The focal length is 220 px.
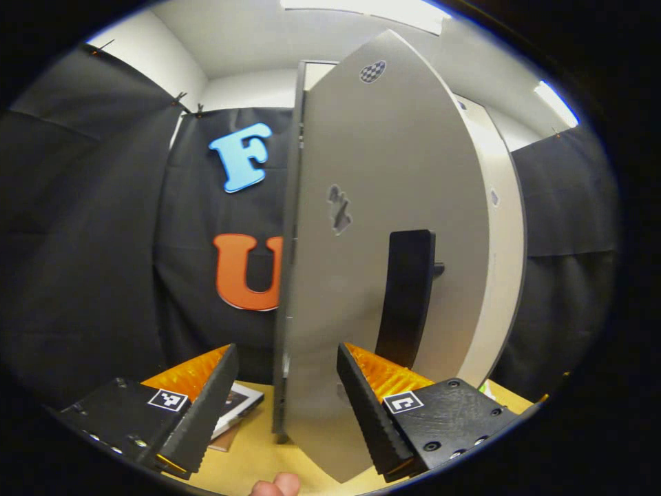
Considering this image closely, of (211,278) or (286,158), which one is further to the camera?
(286,158)

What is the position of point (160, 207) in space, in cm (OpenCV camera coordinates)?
(-67.0, -19.2, 67.7)

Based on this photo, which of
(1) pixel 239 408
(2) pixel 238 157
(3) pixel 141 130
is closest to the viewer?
(1) pixel 239 408

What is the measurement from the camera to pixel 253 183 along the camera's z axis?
86.4 cm

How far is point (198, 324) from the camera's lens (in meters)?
0.684

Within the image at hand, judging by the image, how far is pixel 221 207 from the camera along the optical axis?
2.637ft

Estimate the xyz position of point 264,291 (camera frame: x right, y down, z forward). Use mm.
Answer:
(-245, 189, 789)

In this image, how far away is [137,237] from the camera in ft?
1.795

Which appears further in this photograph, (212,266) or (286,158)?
(286,158)

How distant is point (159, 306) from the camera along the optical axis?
0.625m

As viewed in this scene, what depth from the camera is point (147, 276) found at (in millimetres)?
581

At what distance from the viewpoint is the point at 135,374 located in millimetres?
431

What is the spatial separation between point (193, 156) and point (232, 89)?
2.064 feet

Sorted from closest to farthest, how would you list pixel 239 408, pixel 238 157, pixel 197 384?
pixel 197 384 < pixel 239 408 < pixel 238 157

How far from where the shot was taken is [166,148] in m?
0.663

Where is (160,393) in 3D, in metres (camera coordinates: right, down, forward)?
(-0.069, 0.071, 0.052)

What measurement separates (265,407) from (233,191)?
932 mm

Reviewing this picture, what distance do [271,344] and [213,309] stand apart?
0.904 feet

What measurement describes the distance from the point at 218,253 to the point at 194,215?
210 mm

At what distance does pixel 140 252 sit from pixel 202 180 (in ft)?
1.438

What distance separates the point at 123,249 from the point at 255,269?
508 mm

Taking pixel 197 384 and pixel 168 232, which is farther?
pixel 168 232

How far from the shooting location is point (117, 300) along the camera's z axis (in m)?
0.438
